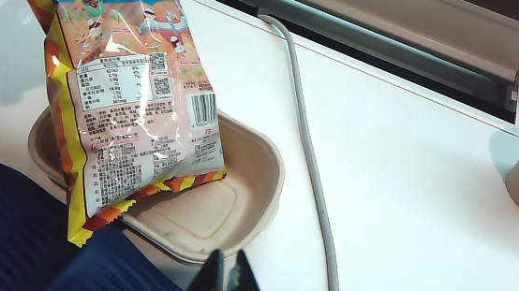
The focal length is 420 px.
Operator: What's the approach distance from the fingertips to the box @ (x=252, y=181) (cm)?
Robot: 19.6
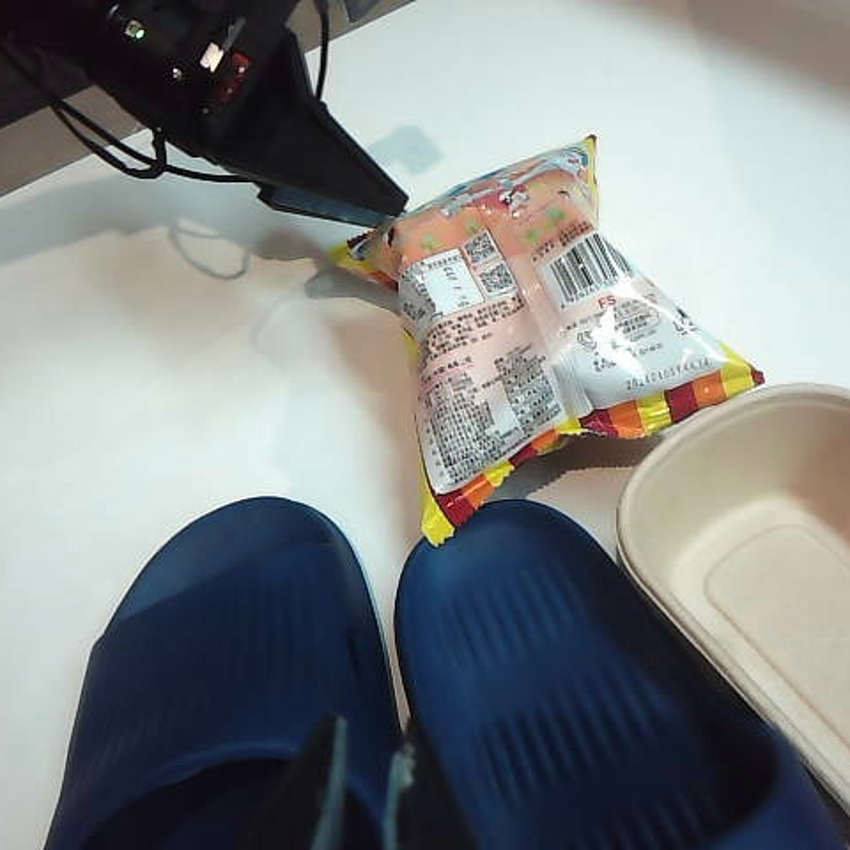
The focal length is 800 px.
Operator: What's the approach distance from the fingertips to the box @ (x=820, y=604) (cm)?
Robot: 15.6
